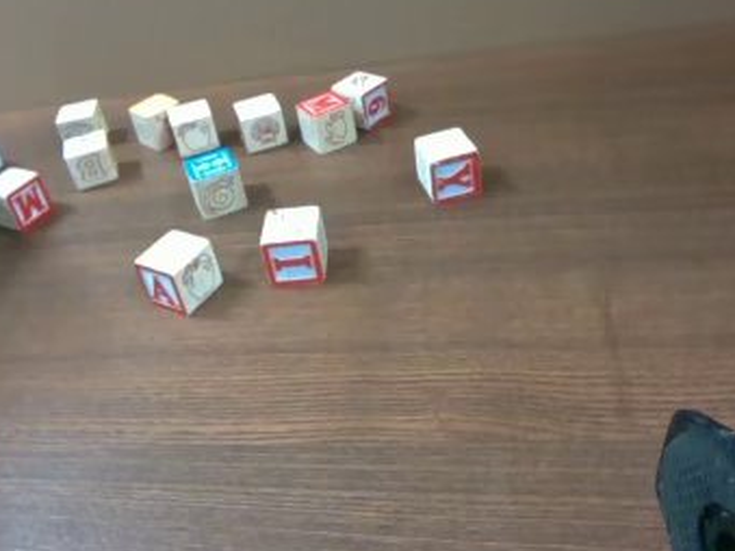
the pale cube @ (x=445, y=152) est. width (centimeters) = 3.7
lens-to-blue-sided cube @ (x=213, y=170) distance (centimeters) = 43.2
